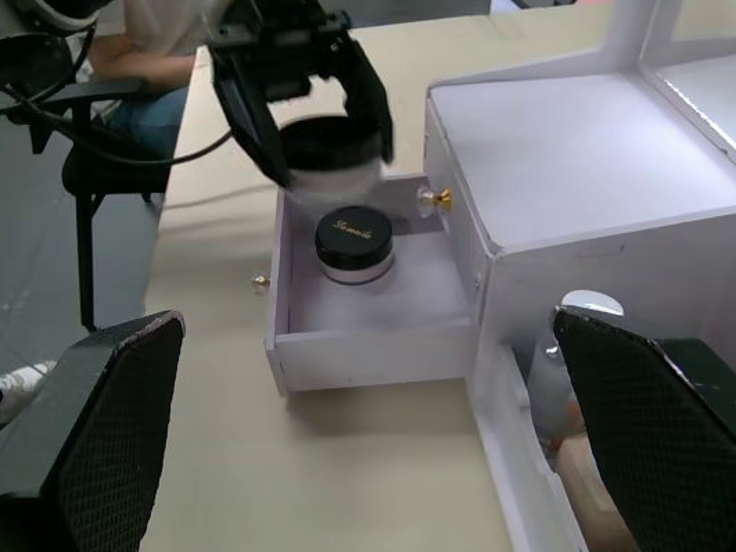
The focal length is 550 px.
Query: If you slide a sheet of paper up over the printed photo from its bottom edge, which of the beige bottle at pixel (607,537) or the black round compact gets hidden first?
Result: the beige bottle
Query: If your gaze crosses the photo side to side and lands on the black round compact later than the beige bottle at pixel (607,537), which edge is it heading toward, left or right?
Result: left
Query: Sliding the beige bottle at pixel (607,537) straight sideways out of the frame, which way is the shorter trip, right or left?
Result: right
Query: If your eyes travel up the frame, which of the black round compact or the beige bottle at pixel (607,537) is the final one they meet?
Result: the black round compact
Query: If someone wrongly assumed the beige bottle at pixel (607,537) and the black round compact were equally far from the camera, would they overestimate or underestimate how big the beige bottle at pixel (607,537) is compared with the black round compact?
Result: overestimate
